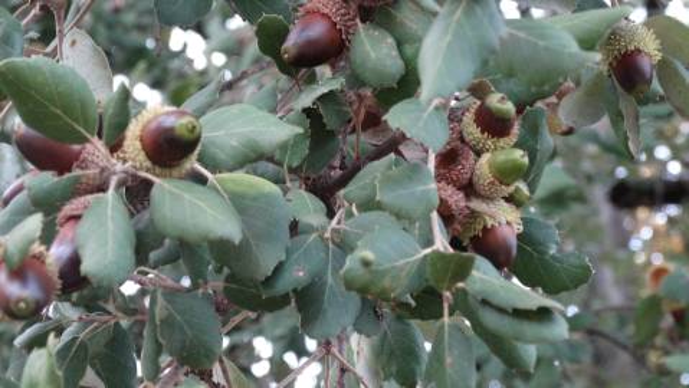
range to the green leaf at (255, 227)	48.6 cm.
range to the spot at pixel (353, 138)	57.6 cm.
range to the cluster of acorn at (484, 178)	50.0 cm.
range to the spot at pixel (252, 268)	48.5 cm.
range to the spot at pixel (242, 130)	49.7 cm.
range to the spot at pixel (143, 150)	47.3 cm.
